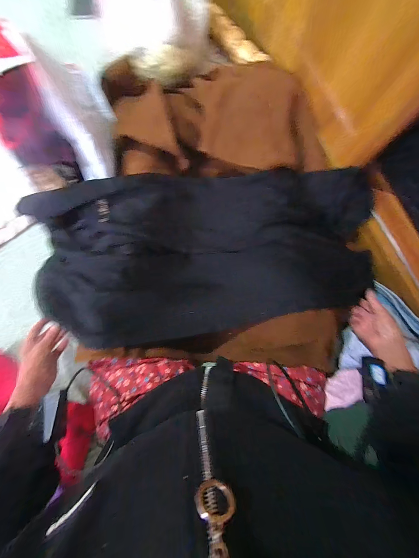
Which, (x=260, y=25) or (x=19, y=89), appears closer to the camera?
(x=19, y=89)

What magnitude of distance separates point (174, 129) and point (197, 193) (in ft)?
0.431

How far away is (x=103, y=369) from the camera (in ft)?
1.299

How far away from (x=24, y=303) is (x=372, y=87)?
2.835 feet

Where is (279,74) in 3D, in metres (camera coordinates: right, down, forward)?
(0.148, -0.433, 0.463)

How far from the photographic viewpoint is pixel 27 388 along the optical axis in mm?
353

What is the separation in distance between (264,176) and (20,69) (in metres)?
0.466

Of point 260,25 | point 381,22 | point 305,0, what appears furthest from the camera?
point 260,25

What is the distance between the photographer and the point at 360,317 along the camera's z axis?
46.4 cm

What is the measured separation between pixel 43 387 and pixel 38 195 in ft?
1.317

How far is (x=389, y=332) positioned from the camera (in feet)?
1.353

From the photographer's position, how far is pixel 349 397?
1.351 ft

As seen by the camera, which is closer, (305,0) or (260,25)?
(305,0)

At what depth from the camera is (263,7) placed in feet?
1.660

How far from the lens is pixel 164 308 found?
0.434 meters

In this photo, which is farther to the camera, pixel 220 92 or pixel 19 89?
pixel 220 92

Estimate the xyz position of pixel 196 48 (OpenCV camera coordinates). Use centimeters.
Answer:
(-2.9, -52.0, 49.2)

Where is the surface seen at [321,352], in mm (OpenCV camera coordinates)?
(198, 131, 386)

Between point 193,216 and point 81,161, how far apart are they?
25.4 centimetres

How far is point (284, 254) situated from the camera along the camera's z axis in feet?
1.484

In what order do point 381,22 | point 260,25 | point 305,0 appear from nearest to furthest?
point 381,22
point 305,0
point 260,25

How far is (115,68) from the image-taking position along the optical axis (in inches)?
17.87

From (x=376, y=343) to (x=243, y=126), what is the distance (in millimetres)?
529
